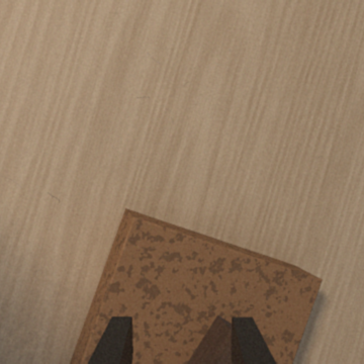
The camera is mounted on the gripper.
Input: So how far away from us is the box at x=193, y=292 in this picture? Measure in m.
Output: Somewhere near 0.228 m.
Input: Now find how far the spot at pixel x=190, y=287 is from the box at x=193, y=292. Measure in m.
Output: 0.003 m
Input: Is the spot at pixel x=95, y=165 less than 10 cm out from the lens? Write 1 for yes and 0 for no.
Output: 0
